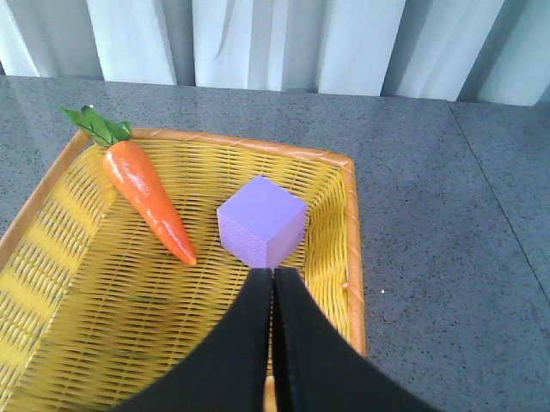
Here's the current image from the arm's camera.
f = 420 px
- the spot at pixel (74, 318) distance from lens: 0.367 metres
- the spot at pixel (471, 86) distance to camera: 0.669 metres
- less depth (the spot at pixel (486, 219) vs the spot at pixel (470, 113)): the spot at pixel (486, 219)
- nearest pick (the spot at pixel (402, 212), the spot at pixel (491, 160)): the spot at pixel (402, 212)
- the spot at pixel (532, 191) camera distance: 0.536 metres
